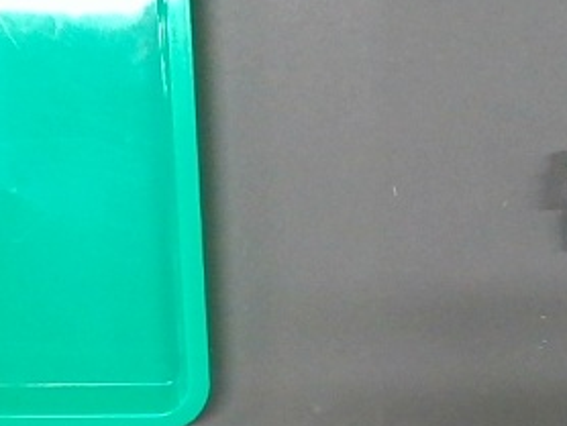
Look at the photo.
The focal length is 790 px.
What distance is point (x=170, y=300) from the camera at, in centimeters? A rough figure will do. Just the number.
54
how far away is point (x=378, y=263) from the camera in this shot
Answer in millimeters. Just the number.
529
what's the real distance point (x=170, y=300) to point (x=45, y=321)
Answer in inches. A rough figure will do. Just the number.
4
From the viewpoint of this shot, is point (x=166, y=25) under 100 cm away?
yep
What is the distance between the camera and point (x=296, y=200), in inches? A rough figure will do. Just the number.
21
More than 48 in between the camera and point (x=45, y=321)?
nope
